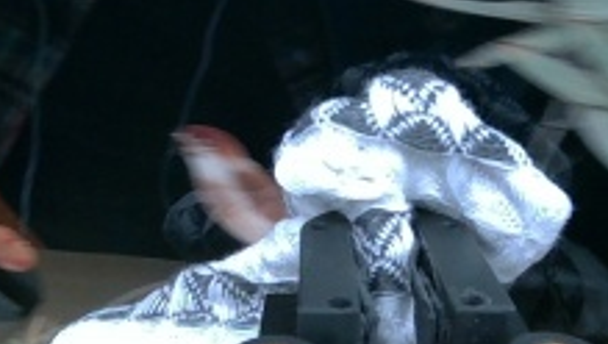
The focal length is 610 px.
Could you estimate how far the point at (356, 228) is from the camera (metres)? 0.095 m.
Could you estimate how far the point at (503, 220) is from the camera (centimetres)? 9.2 cm.
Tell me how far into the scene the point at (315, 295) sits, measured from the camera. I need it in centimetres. 7.6 cm.
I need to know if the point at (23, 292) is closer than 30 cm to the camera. Yes.
